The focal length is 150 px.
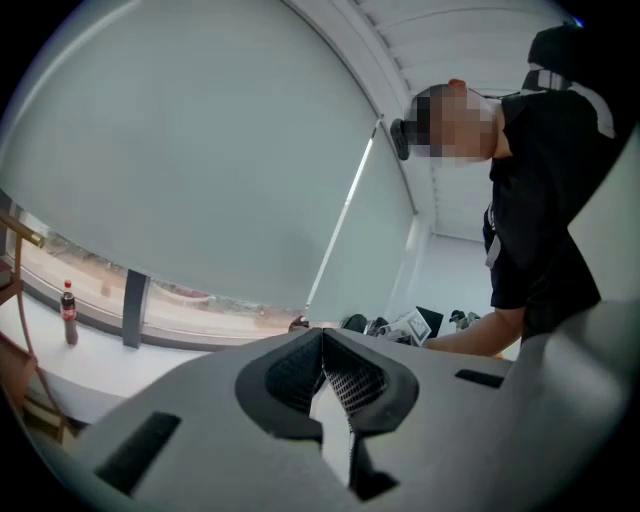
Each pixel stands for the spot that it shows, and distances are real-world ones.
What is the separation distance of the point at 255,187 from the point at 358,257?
93.8cm

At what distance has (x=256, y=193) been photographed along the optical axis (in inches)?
22.44

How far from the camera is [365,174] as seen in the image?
43.37 inches

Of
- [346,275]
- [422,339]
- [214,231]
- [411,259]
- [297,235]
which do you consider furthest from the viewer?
[411,259]

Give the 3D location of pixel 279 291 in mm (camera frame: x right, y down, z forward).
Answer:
(-206, 180, 730)

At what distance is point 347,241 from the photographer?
1083mm

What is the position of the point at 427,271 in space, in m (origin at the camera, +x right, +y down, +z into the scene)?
(1.953, 0.294, 2.426)

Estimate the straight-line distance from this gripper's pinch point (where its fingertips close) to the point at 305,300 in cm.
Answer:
80.1

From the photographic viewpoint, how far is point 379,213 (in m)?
1.379

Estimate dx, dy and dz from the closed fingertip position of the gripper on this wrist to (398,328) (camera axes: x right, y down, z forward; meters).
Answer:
(0.163, 0.108, 0.183)

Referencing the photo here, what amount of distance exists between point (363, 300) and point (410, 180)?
168.8 cm

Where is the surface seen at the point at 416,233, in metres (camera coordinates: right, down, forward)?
(1.605, -0.369, 2.276)

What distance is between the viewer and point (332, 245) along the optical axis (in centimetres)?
96.9

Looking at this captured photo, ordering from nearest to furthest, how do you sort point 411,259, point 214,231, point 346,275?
point 214,231, point 346,275, point 411,259

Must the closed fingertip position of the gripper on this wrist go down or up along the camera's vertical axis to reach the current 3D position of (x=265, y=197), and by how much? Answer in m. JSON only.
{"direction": "up", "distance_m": 0.302}

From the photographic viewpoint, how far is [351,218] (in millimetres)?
1070

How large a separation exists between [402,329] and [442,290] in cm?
281.3

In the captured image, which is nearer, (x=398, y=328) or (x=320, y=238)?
(x=398, y=328)

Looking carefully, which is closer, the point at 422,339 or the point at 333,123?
the point at 422,339

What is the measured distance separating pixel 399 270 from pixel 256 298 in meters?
2.225

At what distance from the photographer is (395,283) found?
2214mm

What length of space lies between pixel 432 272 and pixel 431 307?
24.81 inches

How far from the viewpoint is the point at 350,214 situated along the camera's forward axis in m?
1.051

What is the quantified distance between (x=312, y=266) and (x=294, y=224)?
0.272 m

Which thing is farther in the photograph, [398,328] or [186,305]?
[186,305]

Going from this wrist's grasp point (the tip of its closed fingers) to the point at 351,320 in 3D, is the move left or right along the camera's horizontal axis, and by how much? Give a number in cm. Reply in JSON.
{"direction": "right", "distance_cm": 24.5}

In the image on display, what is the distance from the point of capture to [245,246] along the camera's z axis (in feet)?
1.899
